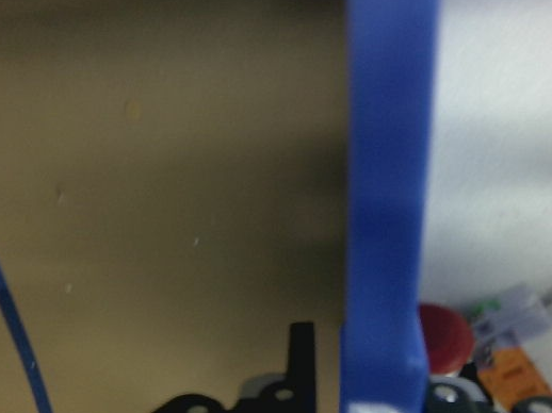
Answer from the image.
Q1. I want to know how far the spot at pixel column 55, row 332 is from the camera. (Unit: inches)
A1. Approximately 10.7 inches.

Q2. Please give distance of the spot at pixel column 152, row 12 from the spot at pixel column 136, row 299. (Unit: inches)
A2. Approximately 5.5 inches.

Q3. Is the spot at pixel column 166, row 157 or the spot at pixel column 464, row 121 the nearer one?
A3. The spot at pixel column 464, row 121.

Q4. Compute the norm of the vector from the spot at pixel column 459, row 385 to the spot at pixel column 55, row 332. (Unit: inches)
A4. Approximately 8.9 inches.

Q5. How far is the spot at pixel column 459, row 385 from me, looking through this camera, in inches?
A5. Approximately 4.6 inches.

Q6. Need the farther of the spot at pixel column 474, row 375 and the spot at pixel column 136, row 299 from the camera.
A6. The spot at pixel column 136, row 299.

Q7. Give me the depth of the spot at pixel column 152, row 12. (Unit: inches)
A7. Approximately 7.7 inches.

